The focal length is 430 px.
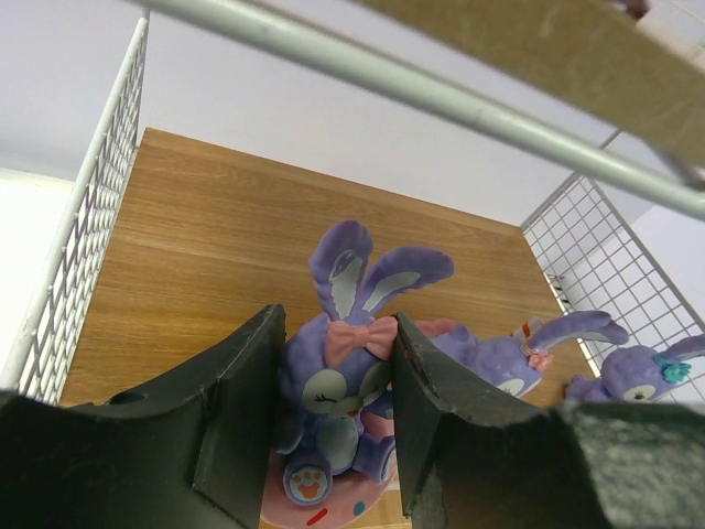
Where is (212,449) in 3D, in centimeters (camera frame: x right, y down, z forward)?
(-2.3, 3.0, 7.1)

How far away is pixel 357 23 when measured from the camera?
1.414 feet

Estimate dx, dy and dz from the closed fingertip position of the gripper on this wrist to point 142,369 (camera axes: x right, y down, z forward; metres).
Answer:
(-0.075, 0.021, 0.016)

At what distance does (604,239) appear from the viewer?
293 millimetres

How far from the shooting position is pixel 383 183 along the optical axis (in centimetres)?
61.0

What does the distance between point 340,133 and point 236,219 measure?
0.335 meters

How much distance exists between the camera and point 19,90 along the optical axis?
0.409 m

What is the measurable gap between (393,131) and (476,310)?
33.9cm

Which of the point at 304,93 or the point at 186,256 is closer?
the point at 186,256

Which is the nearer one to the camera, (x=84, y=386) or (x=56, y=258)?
(x=56, y=258)

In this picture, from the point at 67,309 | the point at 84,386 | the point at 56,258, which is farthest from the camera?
the point at 84,386

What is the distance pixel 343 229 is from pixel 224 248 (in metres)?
0.122

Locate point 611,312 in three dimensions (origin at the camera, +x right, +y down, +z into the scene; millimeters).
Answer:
(172, 28, 282)

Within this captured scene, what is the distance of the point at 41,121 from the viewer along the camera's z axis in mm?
436

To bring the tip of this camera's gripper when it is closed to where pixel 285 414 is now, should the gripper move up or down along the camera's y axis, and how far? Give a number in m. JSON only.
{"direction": "down", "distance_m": 0.024}

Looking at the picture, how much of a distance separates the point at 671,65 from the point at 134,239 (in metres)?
0.206

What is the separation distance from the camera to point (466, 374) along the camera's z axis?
9.1 cm

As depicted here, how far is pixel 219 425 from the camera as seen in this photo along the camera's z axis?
0.075 m

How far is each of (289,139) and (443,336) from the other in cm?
39.5

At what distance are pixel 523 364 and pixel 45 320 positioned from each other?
0.160 m

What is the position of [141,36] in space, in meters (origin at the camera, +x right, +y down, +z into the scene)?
(-0.096, -0.107, 0.198)

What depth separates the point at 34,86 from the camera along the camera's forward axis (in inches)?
16.07

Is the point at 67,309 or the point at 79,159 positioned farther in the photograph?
the point at 79,159

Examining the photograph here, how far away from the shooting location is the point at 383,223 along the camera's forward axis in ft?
0.942

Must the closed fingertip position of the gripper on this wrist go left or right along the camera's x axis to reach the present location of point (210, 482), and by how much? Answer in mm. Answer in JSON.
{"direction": "left", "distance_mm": 18}

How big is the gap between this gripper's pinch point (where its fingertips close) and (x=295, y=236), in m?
0.106

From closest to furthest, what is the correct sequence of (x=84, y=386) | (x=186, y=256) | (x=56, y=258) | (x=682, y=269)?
(x=56, y=258)
(x=84, y=386)
(x=186, y=256)
(x=682, y=269)
